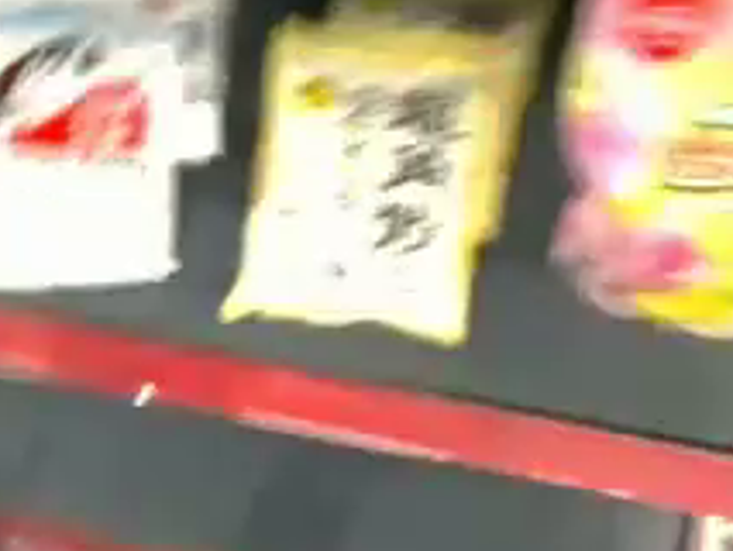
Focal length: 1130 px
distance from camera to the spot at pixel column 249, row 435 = 101 cm
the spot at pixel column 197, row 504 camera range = 98 cm
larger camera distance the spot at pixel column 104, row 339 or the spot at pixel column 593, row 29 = The spot at pixel column 104, row 339
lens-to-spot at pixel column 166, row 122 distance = 65 cm
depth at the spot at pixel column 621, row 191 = 56 cm
